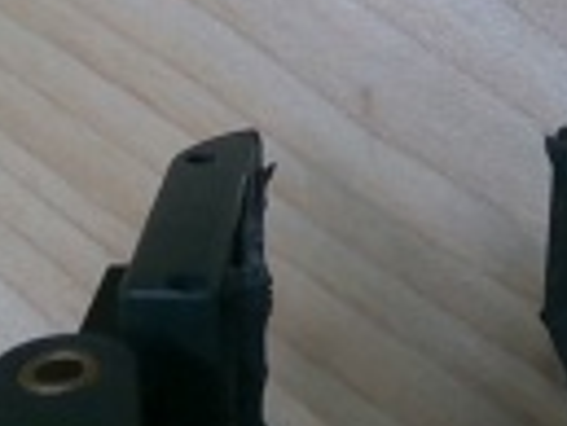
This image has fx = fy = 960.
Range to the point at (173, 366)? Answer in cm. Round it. Around 7cm
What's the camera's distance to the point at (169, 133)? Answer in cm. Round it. Around 13cm
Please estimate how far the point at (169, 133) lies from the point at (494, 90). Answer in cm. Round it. Around 4cm
